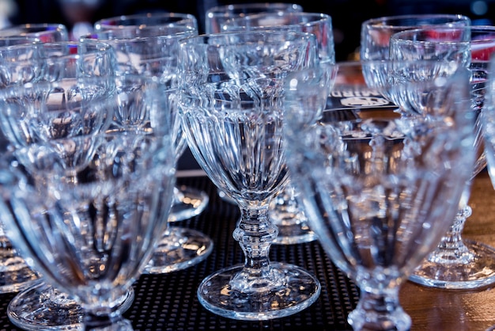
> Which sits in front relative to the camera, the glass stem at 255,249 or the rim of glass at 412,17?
the glass stem
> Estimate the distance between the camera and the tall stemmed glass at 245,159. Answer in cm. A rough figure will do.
about 68 cm
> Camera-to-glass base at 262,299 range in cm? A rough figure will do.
about 70 cm
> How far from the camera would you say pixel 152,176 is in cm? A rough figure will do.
about 58 cm
